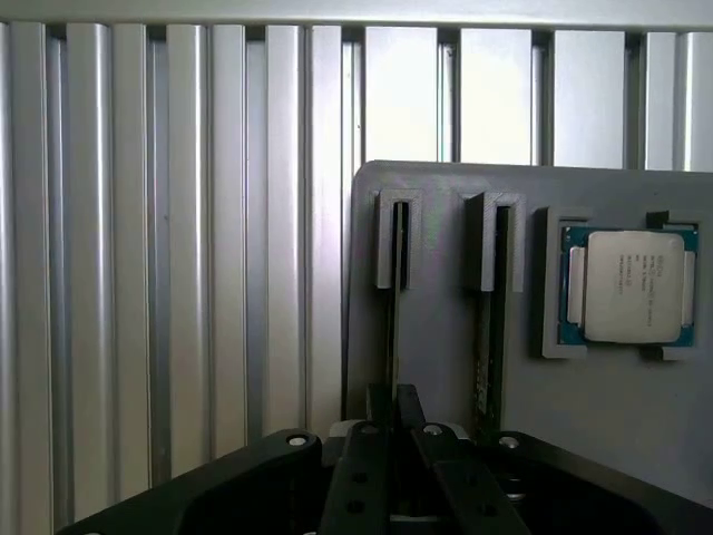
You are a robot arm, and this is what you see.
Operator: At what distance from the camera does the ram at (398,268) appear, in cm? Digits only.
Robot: 15.1
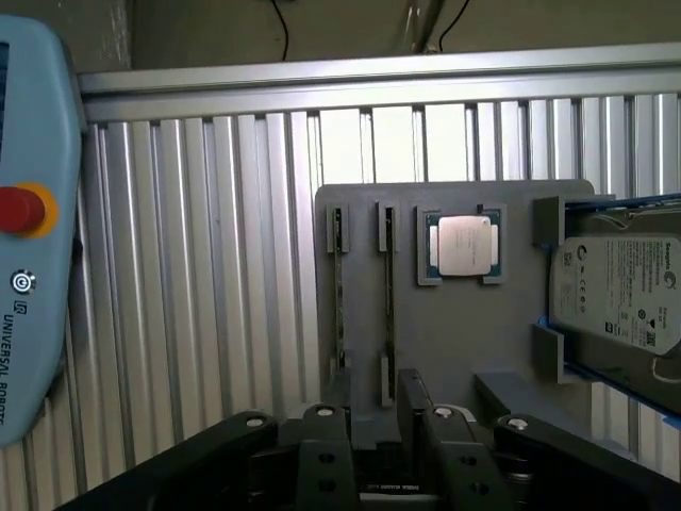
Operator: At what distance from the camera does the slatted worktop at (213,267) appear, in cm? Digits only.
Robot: 32.4
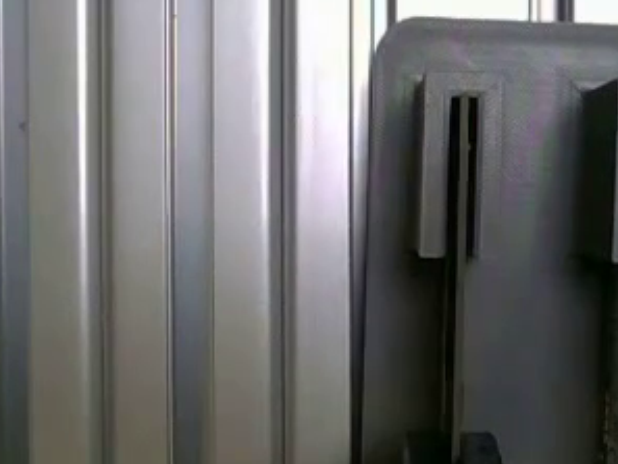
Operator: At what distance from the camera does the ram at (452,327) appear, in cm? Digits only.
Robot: 16.7
